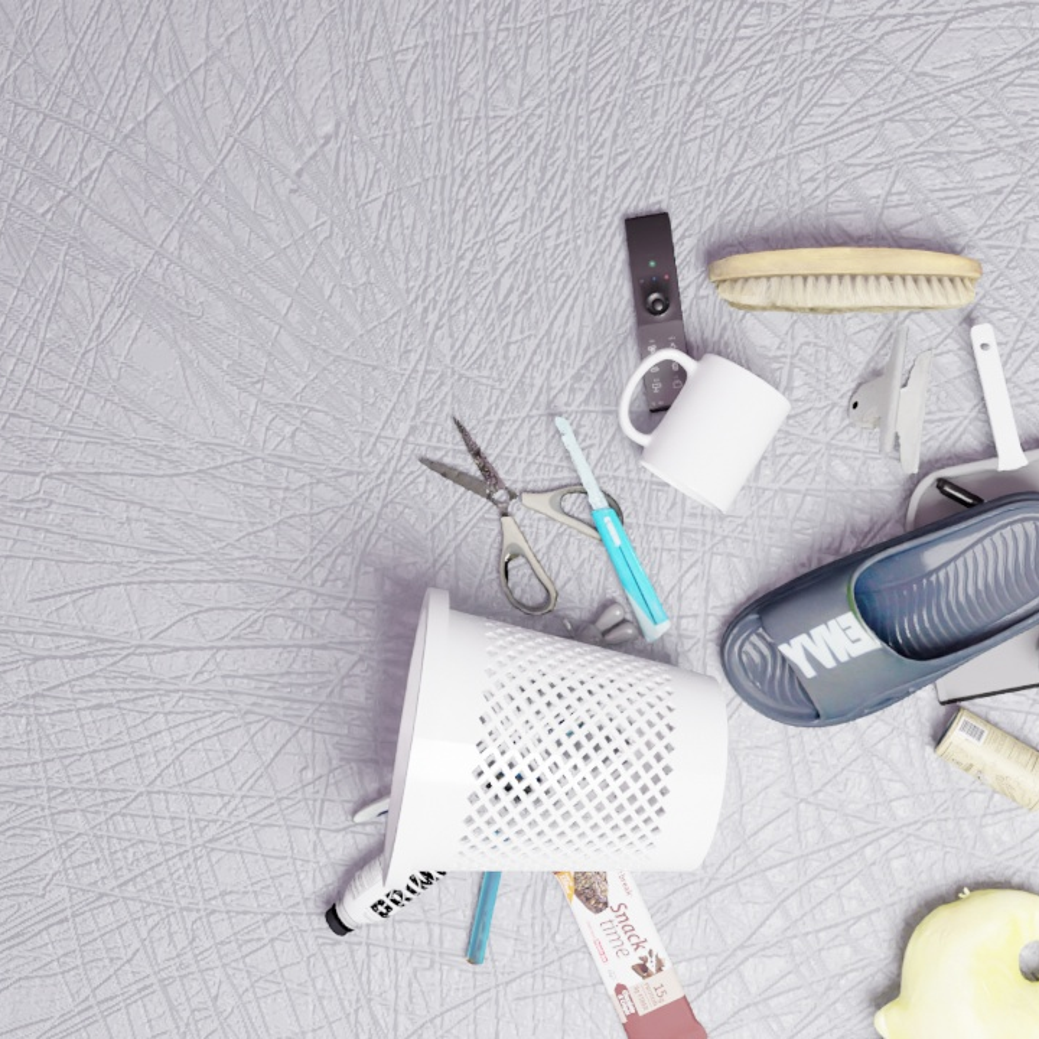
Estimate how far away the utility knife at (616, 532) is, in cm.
97.2
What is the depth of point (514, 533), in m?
0.988
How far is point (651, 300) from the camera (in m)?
0.990
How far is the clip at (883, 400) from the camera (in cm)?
95.0
